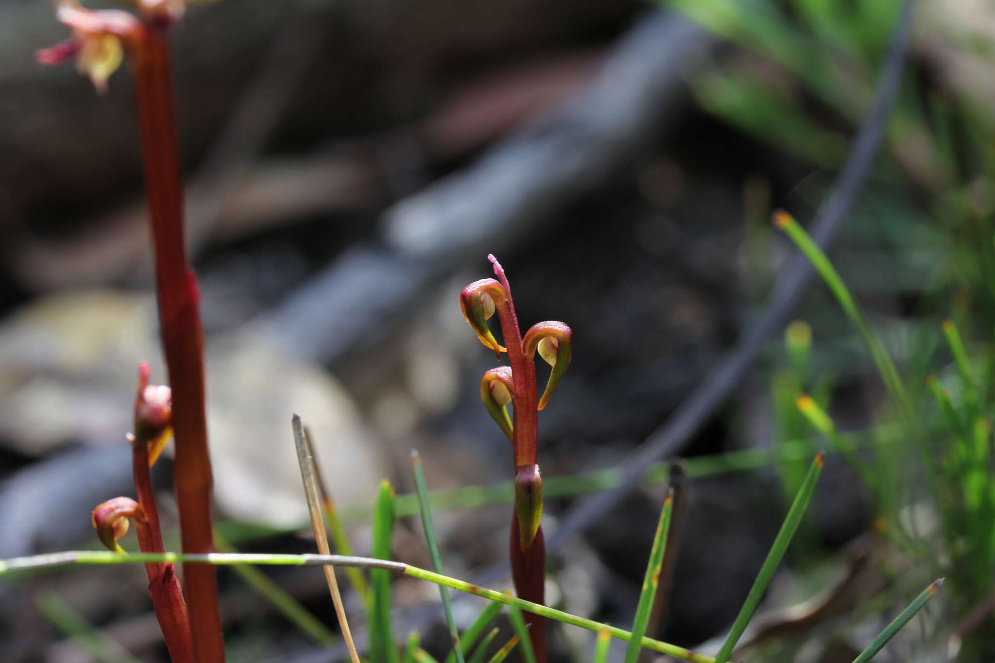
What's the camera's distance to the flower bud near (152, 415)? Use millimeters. 92
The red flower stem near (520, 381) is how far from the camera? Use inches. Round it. 4
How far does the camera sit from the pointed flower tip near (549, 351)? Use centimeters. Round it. 10
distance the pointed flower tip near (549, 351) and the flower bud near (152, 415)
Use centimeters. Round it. 3
